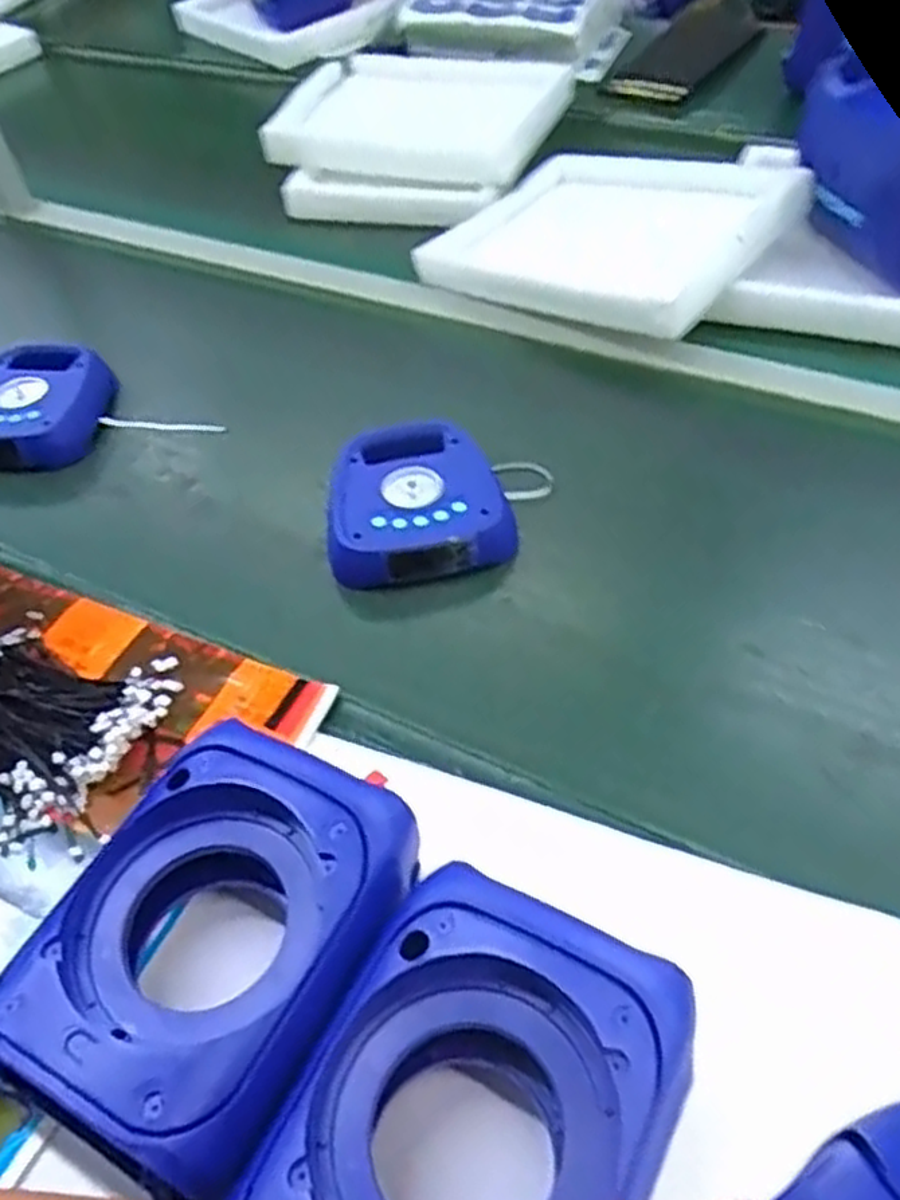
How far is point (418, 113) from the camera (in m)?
1.21
